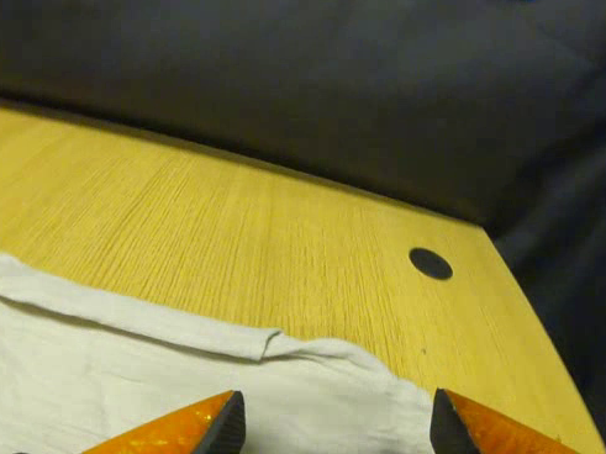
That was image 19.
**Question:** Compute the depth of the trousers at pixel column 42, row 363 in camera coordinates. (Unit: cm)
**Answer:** 17.3

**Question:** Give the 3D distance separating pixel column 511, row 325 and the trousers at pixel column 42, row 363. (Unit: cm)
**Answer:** 41.4

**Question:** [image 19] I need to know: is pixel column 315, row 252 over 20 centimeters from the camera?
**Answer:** yep

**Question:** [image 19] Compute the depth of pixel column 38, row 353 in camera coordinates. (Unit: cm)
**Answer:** 17.7

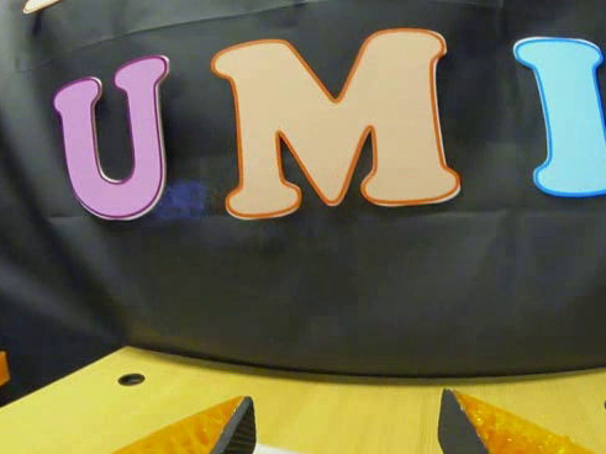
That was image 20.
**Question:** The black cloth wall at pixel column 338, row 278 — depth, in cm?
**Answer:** 61.6

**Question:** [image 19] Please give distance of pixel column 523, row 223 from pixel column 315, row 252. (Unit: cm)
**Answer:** 42.0

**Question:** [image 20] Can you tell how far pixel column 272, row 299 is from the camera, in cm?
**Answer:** 64.3

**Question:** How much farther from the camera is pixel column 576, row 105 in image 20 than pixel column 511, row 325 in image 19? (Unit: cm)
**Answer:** 15.6

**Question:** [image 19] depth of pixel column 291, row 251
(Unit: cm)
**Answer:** 36.1

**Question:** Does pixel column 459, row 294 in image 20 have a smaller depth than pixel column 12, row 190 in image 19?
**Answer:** nope

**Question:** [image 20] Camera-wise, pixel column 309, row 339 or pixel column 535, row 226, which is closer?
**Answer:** pixel column 535, row 226

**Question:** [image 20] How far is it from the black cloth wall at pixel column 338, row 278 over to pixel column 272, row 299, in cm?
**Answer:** 11.9

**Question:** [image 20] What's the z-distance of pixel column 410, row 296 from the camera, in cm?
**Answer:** 60.0

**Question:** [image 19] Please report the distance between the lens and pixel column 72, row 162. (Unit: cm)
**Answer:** 36.9

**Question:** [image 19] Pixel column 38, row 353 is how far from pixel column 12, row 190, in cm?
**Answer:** 20.6

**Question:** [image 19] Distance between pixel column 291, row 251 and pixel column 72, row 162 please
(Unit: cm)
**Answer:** 26.0

